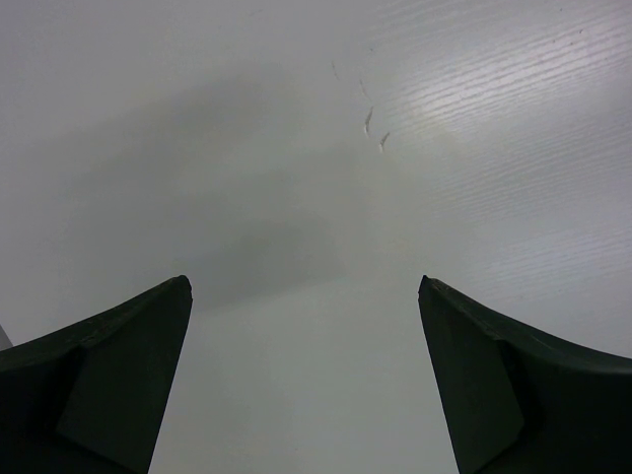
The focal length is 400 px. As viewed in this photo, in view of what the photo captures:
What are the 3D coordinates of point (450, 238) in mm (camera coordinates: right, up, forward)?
(98, -1, 287)

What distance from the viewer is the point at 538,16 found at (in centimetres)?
24.1

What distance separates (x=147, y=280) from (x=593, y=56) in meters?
0.349

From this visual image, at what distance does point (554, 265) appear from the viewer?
287 millimetres

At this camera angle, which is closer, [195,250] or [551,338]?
[551,338]

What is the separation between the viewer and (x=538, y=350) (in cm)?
7.7

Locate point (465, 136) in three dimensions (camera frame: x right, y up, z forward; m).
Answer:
(0.100, 0.068, 0.265)

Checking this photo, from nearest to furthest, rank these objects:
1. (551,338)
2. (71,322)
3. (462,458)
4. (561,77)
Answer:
(551,338)
(462,458)
(561,77)
(71,322)

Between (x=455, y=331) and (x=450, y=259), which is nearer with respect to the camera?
(x=455, y=331)

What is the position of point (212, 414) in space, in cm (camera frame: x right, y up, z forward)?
(-9.2, -15.7, 35.2)

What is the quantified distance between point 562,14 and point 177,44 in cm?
24.4

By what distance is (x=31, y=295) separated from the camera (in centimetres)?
32.8

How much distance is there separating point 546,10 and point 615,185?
0.409 feet

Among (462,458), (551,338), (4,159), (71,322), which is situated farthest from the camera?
(71,322)

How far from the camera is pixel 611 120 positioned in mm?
255

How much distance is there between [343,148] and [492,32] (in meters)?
0.117

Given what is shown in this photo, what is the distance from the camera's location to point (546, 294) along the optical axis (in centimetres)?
29.4

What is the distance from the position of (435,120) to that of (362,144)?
0.167ft

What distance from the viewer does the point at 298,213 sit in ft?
0.952

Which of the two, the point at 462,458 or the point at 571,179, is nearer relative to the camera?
the point at 462,458

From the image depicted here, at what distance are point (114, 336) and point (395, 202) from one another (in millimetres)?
220

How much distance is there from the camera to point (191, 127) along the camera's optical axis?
27.7 cm

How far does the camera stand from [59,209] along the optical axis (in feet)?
0.995
